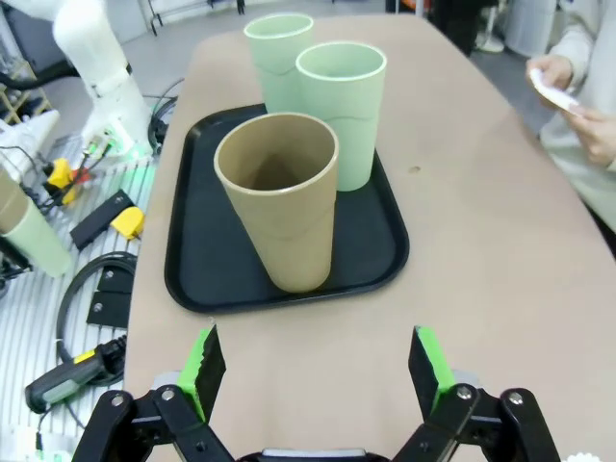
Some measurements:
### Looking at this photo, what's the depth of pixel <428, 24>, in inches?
28.6 in or so.

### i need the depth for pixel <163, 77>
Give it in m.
It's roughly 2.420 m from the lens.

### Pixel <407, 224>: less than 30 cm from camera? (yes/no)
No.

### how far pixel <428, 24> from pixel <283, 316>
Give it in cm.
Somewhere around 79.7 cm.

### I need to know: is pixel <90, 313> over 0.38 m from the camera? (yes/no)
Yes.

